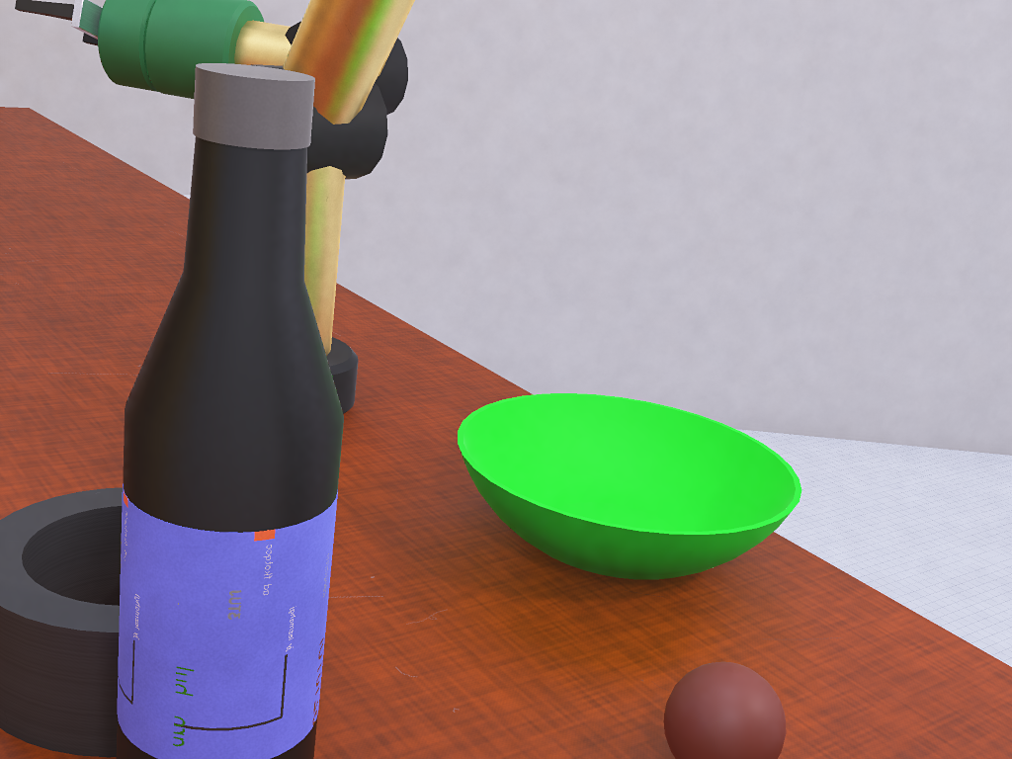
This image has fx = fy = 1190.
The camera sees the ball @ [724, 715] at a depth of 0.40 meters.
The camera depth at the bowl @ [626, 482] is 0.65 meters.
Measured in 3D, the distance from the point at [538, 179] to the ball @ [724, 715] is 2.73 meters.
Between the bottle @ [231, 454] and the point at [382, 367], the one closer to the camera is the bottle @ [231, 454].
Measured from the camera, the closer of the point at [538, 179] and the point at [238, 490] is the point at [238, 490].
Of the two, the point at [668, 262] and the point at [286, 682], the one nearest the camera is the point at [286, 682].
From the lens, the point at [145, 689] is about 0.33 meters away.
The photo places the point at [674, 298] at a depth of 3.20 meters.
